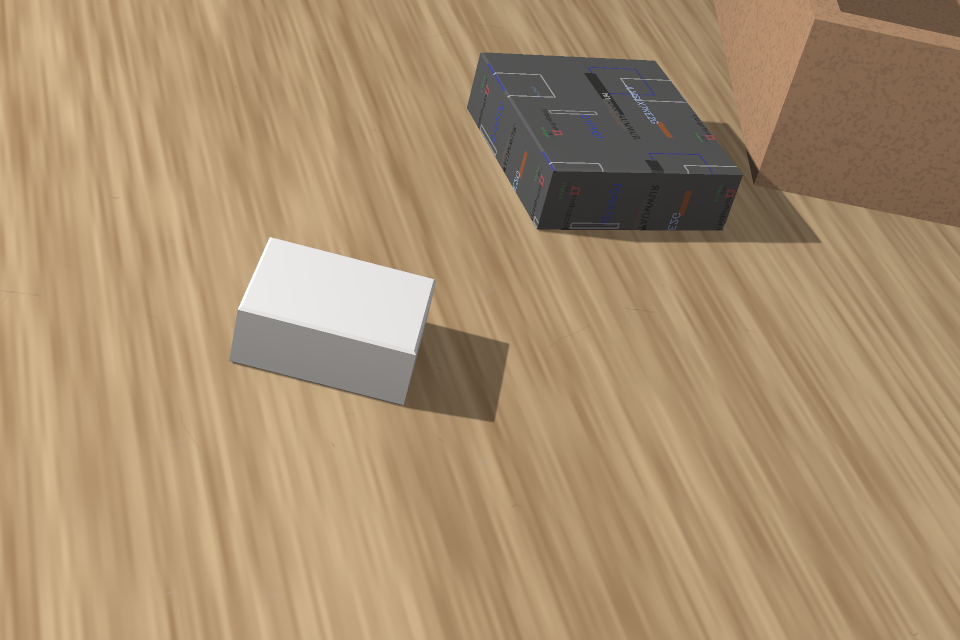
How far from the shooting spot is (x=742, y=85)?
0.730 metres

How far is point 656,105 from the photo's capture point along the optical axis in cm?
65.7

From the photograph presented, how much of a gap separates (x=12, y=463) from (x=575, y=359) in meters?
0.188

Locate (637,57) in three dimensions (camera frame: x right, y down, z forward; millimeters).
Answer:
(70, -117, 751)

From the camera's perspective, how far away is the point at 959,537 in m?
0.522

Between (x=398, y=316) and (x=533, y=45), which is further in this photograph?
(x=533, y=45)

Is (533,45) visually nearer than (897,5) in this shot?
Yes

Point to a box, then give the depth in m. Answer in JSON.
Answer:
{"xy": [601, 144], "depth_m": 0.621}

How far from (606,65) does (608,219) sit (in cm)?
8.5

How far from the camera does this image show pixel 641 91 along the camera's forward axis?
2.178ft

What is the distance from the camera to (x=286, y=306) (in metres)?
0.506

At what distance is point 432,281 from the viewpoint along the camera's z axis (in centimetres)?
53.4

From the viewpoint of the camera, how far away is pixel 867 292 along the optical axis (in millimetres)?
630

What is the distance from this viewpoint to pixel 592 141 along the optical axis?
24.47 inches

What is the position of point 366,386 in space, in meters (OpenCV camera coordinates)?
(-0.035, 0.020, 0.511)

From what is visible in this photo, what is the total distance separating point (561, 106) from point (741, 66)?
0.439 feet

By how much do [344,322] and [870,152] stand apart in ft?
0.864

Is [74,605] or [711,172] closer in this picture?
[74,605]
